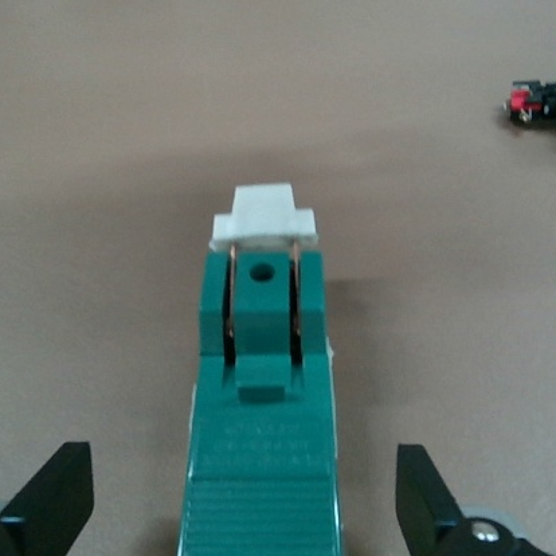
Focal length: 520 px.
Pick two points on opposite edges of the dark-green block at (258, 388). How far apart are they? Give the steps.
Physical size: about 4.4 cm
Edges: (194, 388), (333, 388)
Apparent size = 333 - 194 = 139 px
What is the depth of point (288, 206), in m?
0.194
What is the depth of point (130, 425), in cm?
19.0
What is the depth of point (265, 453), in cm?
14.9
